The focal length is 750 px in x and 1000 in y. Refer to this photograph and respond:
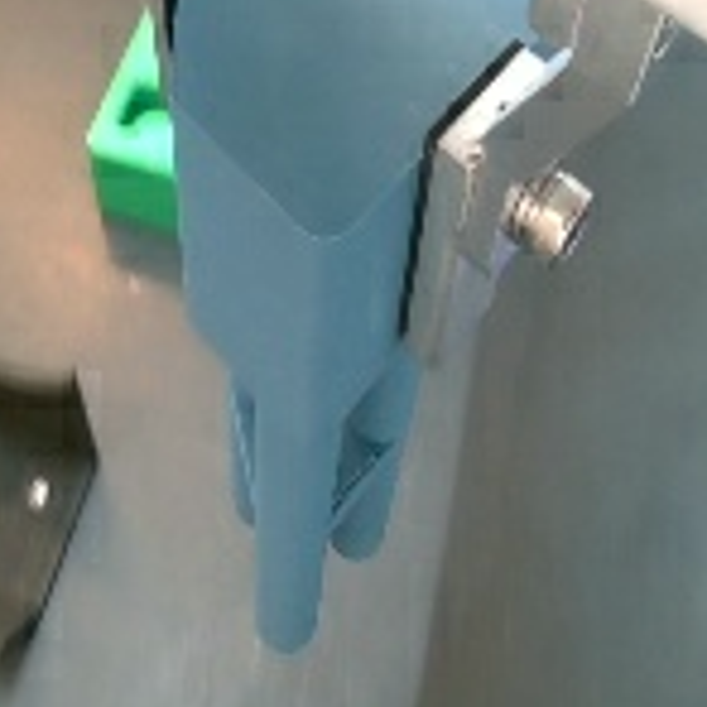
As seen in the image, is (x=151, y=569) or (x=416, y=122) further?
(x=151, y=569)

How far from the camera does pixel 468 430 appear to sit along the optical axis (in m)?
0.467

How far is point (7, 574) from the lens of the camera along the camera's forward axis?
400mm

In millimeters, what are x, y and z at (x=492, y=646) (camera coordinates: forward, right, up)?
(382, 68, -109)

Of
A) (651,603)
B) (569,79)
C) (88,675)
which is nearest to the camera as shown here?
(569,79)

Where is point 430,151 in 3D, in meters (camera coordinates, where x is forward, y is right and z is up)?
(0.112, 0.011, 0.022)

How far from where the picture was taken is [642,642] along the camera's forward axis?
0.331m

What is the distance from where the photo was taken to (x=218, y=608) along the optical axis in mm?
412

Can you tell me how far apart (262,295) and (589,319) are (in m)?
0.352

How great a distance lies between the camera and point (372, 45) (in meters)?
0.120

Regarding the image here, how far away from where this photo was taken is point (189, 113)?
11.0 centimetres

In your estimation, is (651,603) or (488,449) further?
(488,449)

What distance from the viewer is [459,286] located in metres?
0.124

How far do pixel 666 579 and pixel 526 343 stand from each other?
0.155m

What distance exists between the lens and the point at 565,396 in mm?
426

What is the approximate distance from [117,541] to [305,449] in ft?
1.027

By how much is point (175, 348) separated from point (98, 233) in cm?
9.4

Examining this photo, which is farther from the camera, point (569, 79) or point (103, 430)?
point (103, 430)

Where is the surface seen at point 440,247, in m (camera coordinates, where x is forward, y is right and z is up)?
(0.120, 0.013, 0.013)

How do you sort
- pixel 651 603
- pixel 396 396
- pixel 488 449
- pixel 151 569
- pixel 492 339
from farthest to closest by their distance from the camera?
pixel 492 339 → pixel 488 449 → pixel 151 569 → pixel 651 603 → pixel 396 396

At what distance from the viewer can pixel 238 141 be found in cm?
10.9

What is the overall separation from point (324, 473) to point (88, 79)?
0.505m

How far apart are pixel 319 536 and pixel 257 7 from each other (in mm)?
93
